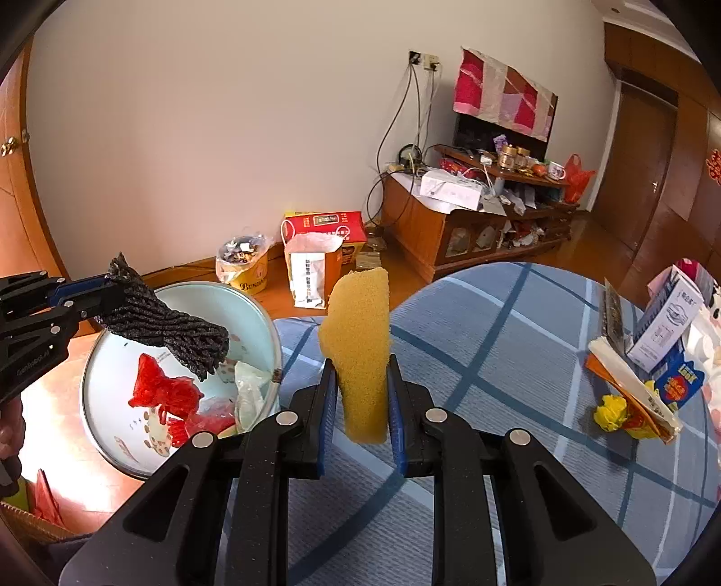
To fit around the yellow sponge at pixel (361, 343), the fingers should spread 2.7 cm.
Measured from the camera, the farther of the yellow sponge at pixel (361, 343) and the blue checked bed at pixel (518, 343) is the blue checked bed.
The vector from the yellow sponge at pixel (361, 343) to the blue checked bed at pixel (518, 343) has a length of 19.8 cm.
